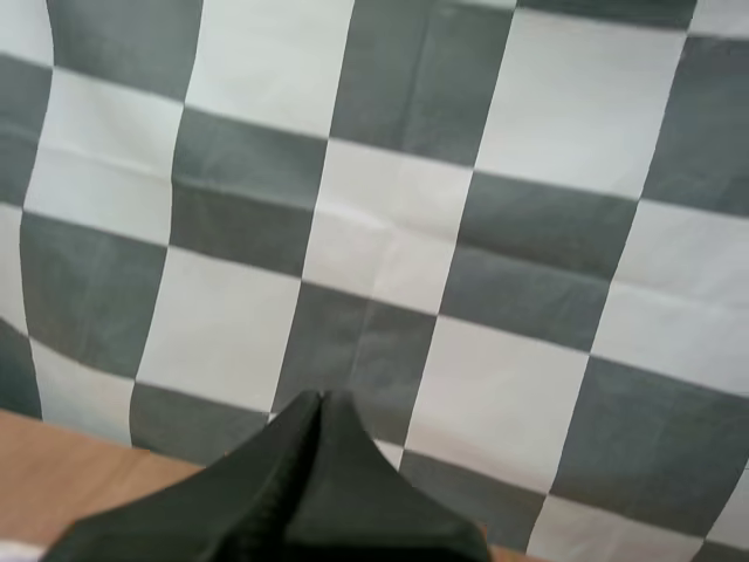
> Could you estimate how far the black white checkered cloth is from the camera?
18.0 inches
